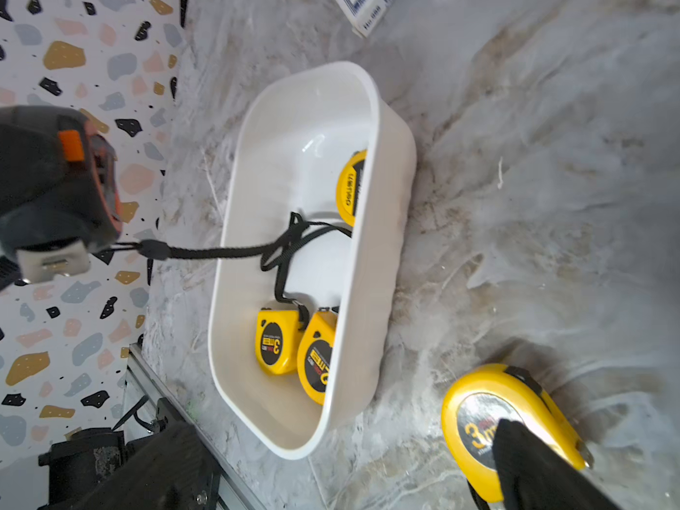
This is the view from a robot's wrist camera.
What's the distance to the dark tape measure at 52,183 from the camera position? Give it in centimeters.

approx. 11.3 centimeters

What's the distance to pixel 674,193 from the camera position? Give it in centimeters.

approx. 14.2 centimeters

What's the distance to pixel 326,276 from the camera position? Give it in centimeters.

approx. 29.2 centimeters

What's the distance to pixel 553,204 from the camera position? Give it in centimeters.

approx. 17.5 centimeters

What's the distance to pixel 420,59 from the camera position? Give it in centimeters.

approx. 24.3 centimeters

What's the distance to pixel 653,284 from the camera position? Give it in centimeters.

approx. 14.5 centimeters

